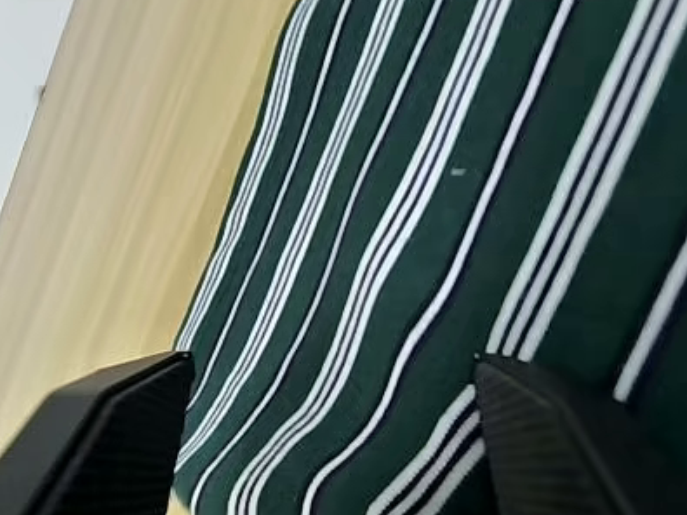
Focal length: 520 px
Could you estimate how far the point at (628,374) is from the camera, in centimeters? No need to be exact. 8 centimeters
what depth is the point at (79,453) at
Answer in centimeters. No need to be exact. 6 centimeters
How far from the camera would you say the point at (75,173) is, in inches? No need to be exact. 16 inches
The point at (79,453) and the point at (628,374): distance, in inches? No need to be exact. 3 inches
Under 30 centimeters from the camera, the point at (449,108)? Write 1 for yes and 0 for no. 1
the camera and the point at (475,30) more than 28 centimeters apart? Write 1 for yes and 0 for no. 0
